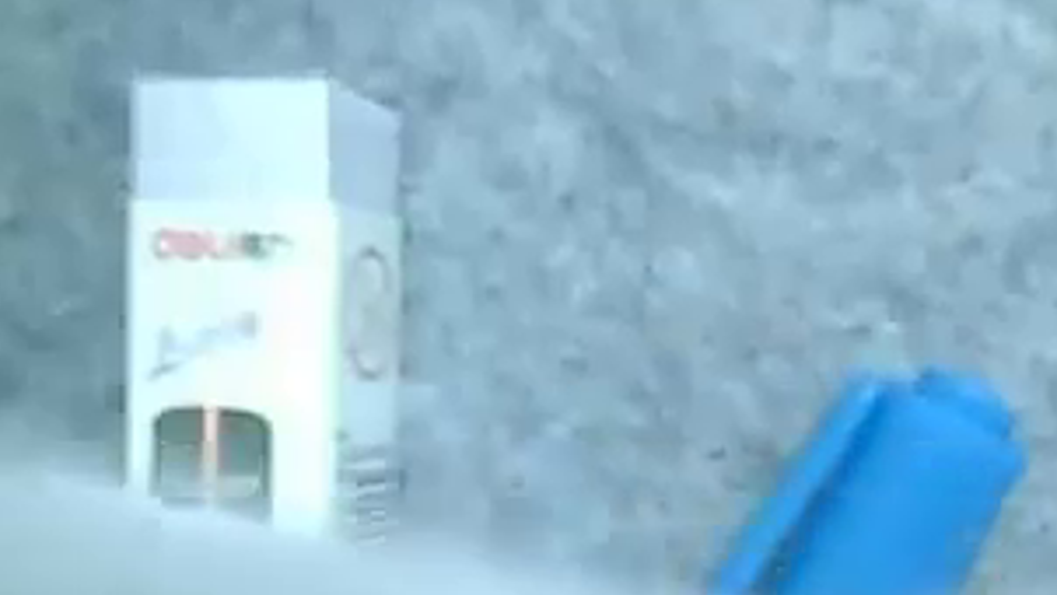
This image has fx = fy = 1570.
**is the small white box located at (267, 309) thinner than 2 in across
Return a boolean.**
true

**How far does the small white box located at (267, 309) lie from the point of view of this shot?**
It's 11.1 cm away.

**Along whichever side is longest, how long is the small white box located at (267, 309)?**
It comes to about 3.1 cm.

